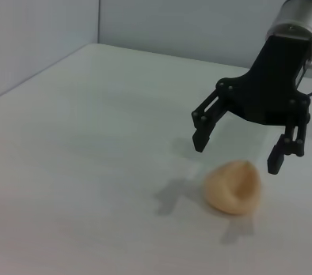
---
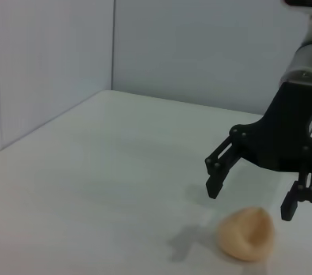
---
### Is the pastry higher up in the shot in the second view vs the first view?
No

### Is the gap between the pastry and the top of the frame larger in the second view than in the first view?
Yes

